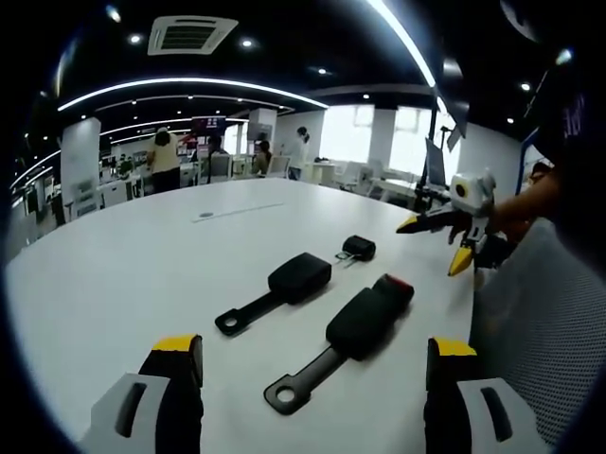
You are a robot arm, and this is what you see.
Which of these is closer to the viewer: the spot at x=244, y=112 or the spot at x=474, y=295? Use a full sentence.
Checking the spot at x=244, y=112 against the spot at x=474, y=295, the one with less depth is the spot at x=474, y=295.
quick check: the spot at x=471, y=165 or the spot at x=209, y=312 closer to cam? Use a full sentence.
From the camera's viewpoint, the closer of the spot at x=471, y=165 and the spot at x=209, y=312 is the spot at x=209, y=312.
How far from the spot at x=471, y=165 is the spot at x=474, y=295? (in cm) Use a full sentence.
The 3D distance between the spot at x=474, y=295 and the spot at x=471, y=165 comes to 392.8 centimeters.
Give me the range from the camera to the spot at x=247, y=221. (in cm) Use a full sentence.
The range from the camera to the spot at x=247, y=221 is 47.0 centimeters.
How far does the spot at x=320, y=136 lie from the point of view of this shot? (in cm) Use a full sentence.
Measured from the camera, the spot at x=320, y=136 is 481.9 centimeters away.
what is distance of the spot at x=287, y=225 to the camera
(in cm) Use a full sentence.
The scene depth at the spot at x=287, y=225 is 46.9 centimeters.
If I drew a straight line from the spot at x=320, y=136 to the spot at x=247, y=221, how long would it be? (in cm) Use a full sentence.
The distance separating the spot at x=320, y=136 and the spot at x=247, y=221 is roughly 515.8 centimeters.
